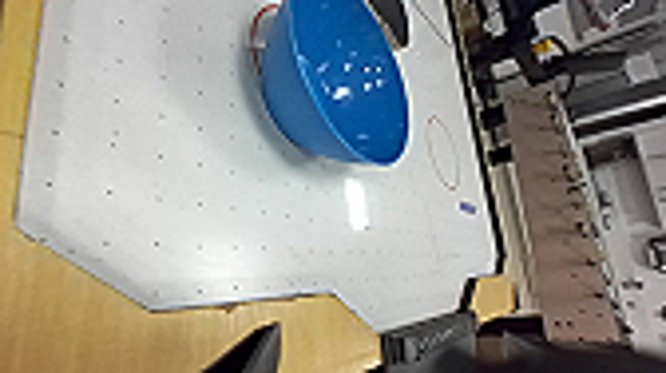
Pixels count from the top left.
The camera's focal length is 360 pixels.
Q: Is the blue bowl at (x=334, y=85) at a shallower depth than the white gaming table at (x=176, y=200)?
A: No.
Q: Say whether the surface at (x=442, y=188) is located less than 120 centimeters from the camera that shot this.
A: Yes.
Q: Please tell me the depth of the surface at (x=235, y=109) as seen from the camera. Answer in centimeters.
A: Around 27 centimeters.
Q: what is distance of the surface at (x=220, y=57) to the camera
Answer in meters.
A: Around 0.26 meters.
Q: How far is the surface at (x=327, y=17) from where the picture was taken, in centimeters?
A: Around 32 centimeters.
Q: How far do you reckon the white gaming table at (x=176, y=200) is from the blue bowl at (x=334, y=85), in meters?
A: Around 0.20 meters.
